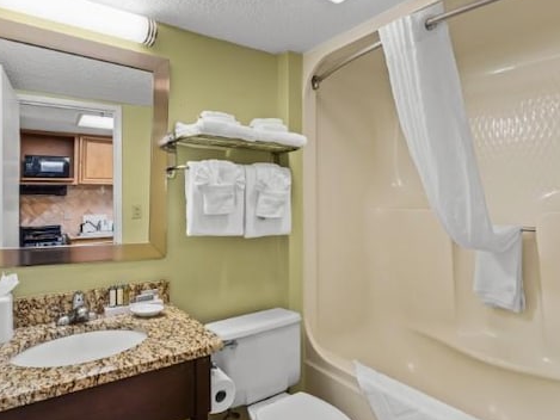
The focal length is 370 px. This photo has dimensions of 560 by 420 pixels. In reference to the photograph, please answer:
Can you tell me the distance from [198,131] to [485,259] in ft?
5.40

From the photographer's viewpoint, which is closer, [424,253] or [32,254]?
[32,254]

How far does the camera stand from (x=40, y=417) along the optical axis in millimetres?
942

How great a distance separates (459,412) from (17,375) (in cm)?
162

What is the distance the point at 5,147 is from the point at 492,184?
2.46 meters

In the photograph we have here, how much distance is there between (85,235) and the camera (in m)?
1.54

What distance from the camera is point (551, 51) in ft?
6.62

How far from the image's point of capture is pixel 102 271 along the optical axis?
5.15 feet

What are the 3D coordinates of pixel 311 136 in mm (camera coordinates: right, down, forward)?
(175, -427, 2181)

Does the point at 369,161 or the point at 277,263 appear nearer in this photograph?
the point at 277,263

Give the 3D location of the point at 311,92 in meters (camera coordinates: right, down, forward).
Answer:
(0.18, -0.69, 2.20)

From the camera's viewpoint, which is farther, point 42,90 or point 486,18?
point 486,18

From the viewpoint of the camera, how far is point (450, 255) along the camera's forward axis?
226 cm

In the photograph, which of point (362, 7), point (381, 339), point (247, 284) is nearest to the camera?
point (362, 7)

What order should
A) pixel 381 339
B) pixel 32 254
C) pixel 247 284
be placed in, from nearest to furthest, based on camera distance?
1. pixel 32 254
2. pixel 247 284
3. pixel 381 339

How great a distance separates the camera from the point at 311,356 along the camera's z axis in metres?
2.09

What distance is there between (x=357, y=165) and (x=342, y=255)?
2.04 ft

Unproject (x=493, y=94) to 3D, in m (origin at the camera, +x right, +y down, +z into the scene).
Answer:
(1.23, -0.67, 2.24)

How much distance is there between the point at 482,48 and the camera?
2217mm

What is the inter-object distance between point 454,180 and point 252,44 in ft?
4.18

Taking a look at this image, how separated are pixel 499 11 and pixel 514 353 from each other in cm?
176

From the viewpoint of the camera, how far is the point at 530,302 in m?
2.02

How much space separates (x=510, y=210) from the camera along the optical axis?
2149 mm
